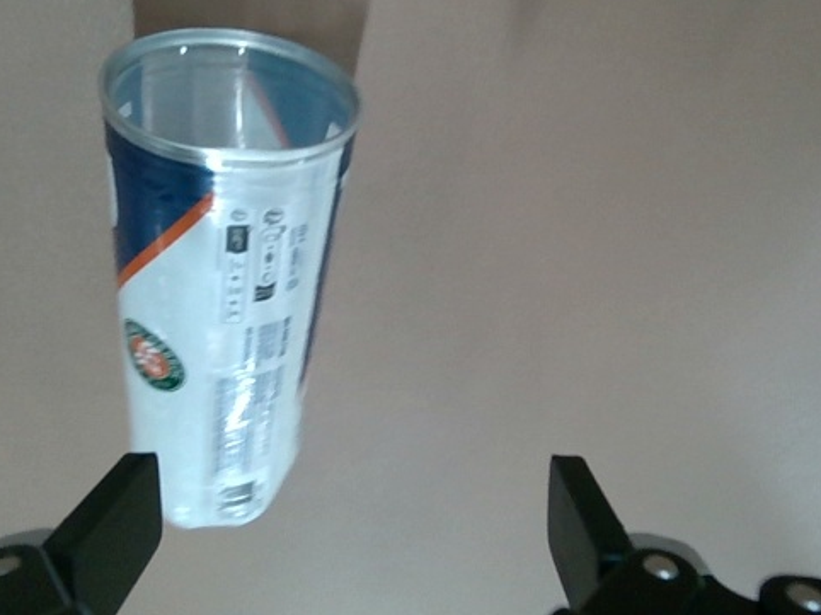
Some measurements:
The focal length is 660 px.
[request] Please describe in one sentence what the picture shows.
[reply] The picture shows an open, empty clear plastic container with a white, dark blue and orange printed wrap against a plain beige surface, with two black gripper fingers at the bottom of the view.
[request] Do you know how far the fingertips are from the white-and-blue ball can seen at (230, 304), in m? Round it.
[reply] 0.07
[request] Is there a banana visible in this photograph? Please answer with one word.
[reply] No
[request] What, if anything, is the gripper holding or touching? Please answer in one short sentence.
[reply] The gripper does not appear to be holding anything.
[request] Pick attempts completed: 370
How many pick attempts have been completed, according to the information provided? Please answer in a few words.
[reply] 370 pick attempts
